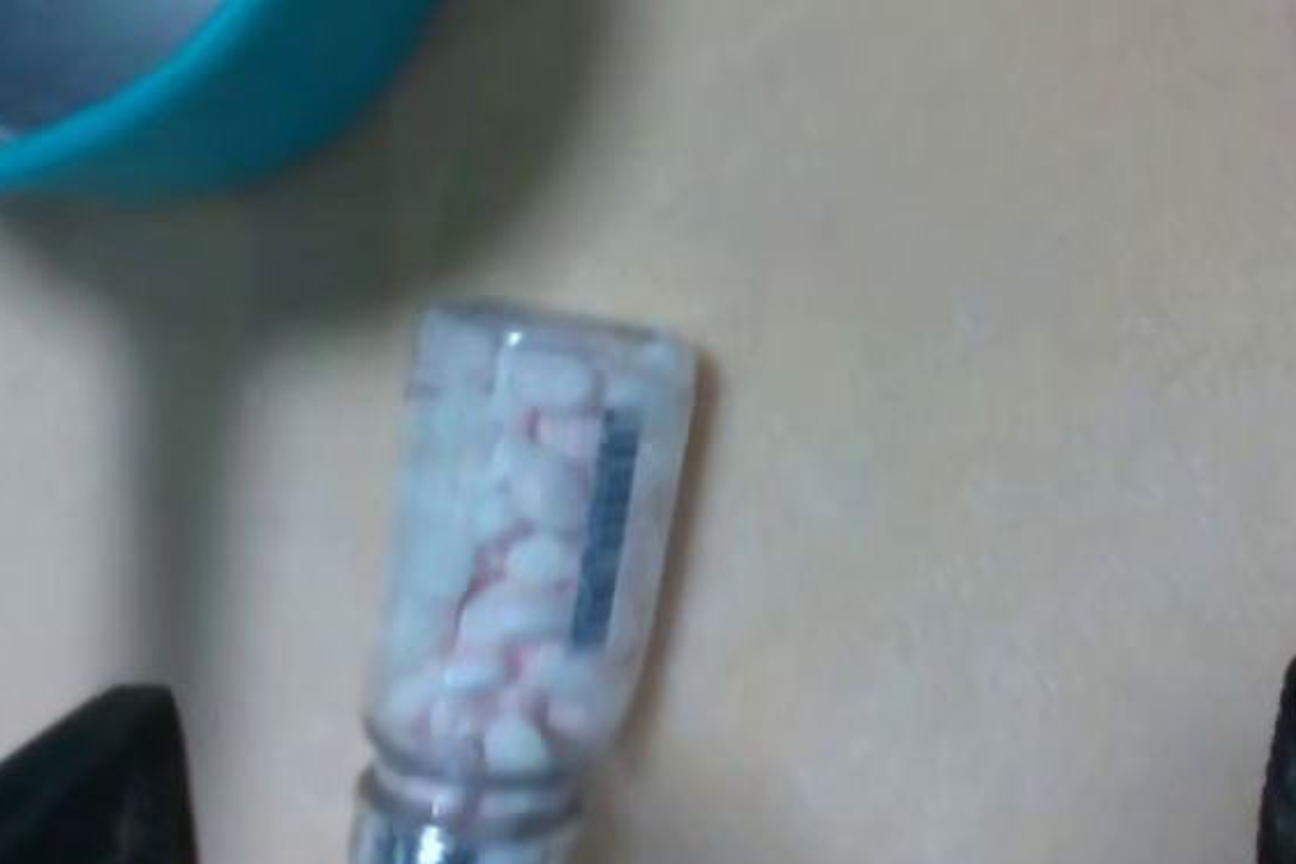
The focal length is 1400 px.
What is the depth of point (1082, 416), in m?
0.203
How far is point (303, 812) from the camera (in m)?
0.215
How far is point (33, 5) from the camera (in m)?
0.203
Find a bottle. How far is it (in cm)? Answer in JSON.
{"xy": [546, 419], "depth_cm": 18.3}
